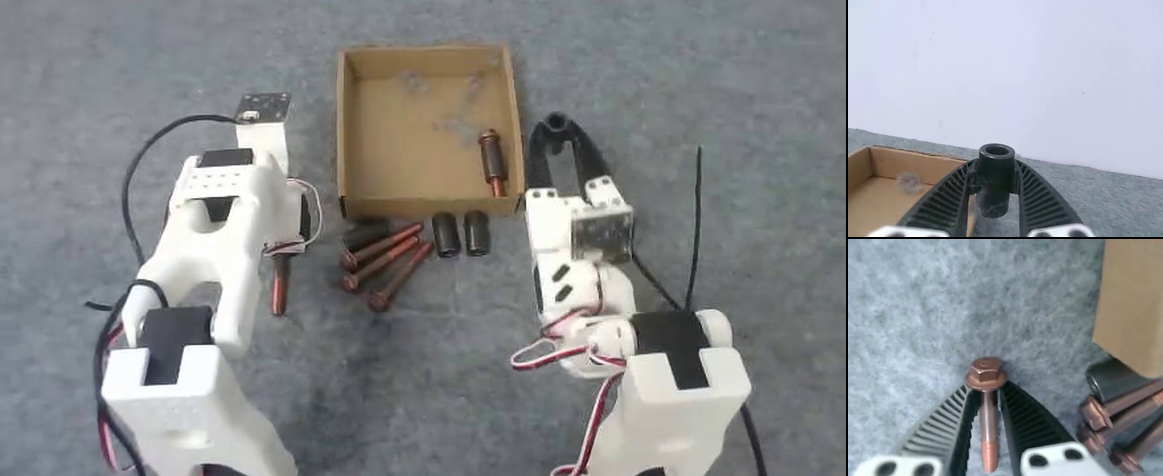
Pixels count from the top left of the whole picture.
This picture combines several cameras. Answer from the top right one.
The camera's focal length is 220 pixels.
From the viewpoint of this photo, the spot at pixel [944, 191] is 9.6 centimeters away.
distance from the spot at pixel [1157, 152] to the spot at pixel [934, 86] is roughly 49.7 centimeters
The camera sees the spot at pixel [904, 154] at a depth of 37.3 centimeters.
